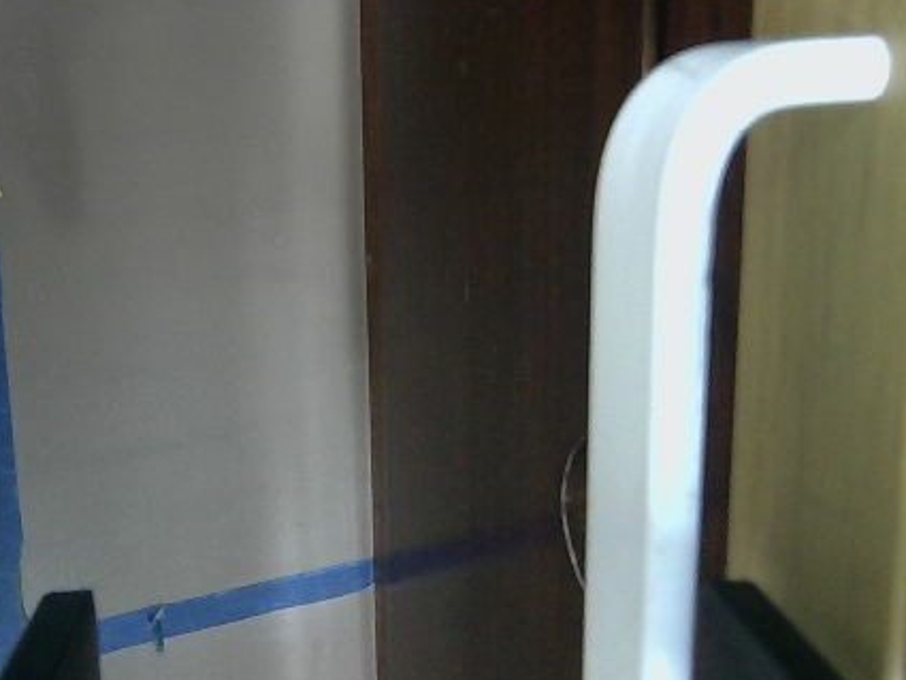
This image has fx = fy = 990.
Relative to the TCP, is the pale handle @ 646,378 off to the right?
yes
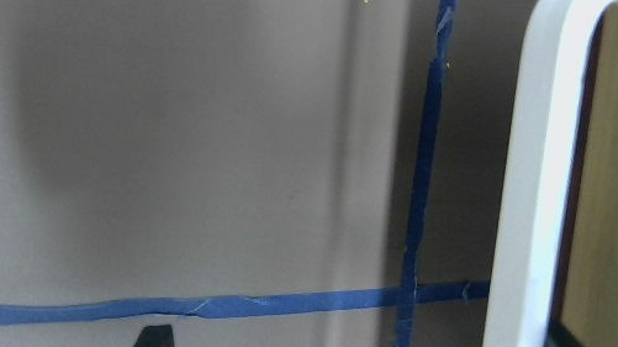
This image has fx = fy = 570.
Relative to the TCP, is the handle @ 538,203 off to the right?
yes
